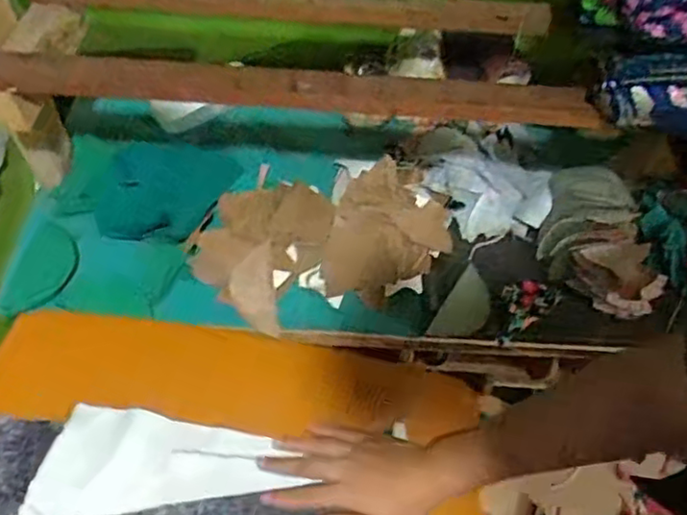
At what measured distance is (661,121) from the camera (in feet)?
1.965

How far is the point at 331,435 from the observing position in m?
0.585

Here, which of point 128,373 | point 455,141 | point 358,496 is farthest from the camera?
point 455,141

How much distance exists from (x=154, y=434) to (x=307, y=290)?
26.4 cm

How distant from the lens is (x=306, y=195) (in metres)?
0.872

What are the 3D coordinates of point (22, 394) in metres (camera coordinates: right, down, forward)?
(-0.292, 0.125, 0.600)

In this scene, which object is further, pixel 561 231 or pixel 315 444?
pixel 561 231

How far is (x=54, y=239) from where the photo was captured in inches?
32.25

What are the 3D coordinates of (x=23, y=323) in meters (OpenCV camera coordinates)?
(-0.303, 0.062, 0.624)

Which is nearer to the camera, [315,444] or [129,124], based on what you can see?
[315,444]

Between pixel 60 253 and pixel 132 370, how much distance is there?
266 millimetres

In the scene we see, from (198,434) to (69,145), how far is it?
438 mm

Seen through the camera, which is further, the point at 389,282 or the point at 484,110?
the point at 389,282

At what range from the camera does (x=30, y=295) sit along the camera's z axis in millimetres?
804

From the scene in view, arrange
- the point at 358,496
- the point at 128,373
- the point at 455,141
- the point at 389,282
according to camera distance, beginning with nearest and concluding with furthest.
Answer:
the point at 358,496
the point at 128,373
the point at 389,282
the point at 455,141

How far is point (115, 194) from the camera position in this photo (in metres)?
0.827

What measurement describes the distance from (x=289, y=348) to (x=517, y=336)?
0.282 metres

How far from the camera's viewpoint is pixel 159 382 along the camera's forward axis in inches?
24.62

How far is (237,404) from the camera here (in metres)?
0.630

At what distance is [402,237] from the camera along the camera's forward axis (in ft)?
2.626

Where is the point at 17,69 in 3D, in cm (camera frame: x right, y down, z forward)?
(-31.4, -18.1, 63.6)

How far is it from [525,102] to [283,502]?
0.434 metres

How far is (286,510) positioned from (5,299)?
1.563 ft
